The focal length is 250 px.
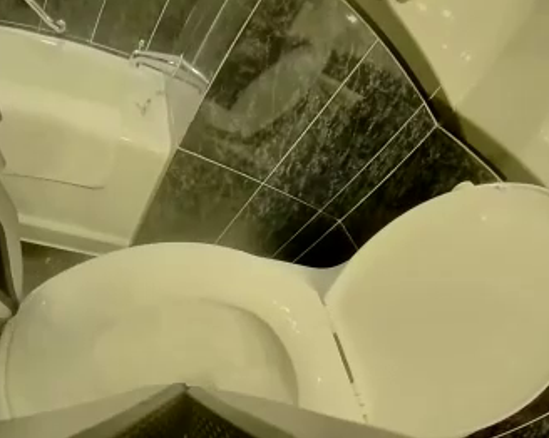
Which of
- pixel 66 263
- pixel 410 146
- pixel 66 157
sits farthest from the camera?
pixel 410 146

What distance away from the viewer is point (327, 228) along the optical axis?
0.868 m

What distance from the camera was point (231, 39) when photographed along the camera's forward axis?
407 mm

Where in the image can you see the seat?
(44, 323)

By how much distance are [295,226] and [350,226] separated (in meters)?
0.177

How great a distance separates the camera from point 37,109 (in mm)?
368

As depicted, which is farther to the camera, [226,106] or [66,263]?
[66,263]

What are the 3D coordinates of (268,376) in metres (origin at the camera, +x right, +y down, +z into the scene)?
(0.004, 0.279, 0.407)

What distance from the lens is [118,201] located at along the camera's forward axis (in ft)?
1.814

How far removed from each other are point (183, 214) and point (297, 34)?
1.532 feet

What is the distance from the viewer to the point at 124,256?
0.849ft

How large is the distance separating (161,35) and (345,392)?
1270mm

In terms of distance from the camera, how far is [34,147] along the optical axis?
388 mm

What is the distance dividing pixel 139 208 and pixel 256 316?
0.421 meters

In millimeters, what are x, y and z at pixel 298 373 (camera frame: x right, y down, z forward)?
(50, 234, 359)

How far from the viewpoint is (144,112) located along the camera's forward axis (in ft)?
1.988

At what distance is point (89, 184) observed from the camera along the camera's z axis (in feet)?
1.628
